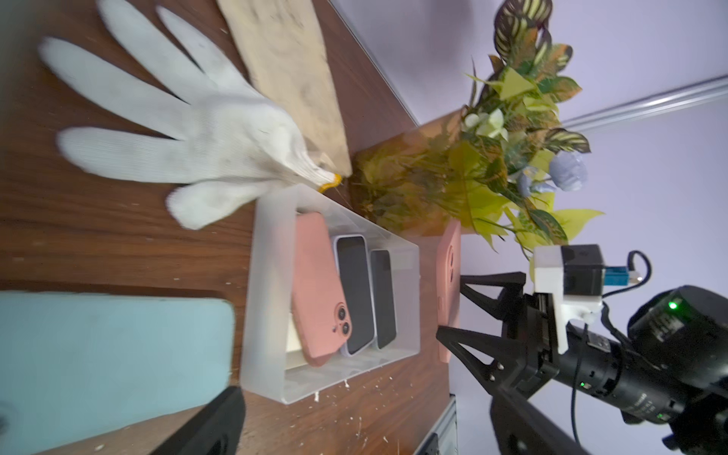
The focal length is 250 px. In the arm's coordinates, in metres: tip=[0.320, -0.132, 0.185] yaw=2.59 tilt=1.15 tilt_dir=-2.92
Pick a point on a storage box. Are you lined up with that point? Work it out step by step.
Storage box: at (266, 378)
Where the gripper would land if it went straight down: (168, 346)
Gap right in the picture: about 0.066 m
Gap up in the picture: about -0.030 m
Picture right, in the arm's axes = (cos(yaw), sin(yaw)) = (cos(2.59), sin(2.59)) = (-0.852, 0.524)
Picture up, in the arm's axes = (-sin(yaw), cos(yaw)) = (-0.524, -0.852)
Move = gap right * picture right + gap up * picture up = 0.066 * (-0.852, 0.524) + (-0.030) * (-0.524, -0.852) = (-0.041, 0.060) m
Goal = tip + move = (0.320, -0.132) + (-0.041, 0.060) = (0.279, -0.072) m
Distance to move = sqrt((-0.041)^2 + 0.060^2) = 0.073 m
Lined up (within 0.02 m)? 0.073 >= 0.02, so no
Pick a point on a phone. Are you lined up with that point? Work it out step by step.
Phone: at (350, 245)
Where the gripper would land if it went straight down: (168, 346)
Gap right in the picture: about 0.201 m
Gap up in the picture: about 0.100 m
Picture right, in the arm's axes = (cos(yaw), sin(yaw)) = (cos(2.59), sin(2.59)) = (-0.852, 0.524)
Picture up, in the arm's axes = (-sin(yaw), cos(yaw)) = (-0.524, -0.852)
Move = gap right * picture right + gap up * picture up = 0.201 * (-0.852, 0.524) + 0.100 * (-0.524, -0.852) = (-0.224, 0.020) m
Goal = tip + move = (0.320, -0.132) + (-0.224, 0.020) = (0.096, -0.112) m
Distance to move = sqrt((-0.224)^2 + 0.020^2) = 0.225 m
Lined up (within 0.02 m)? 0.225 >= 0.02, so no
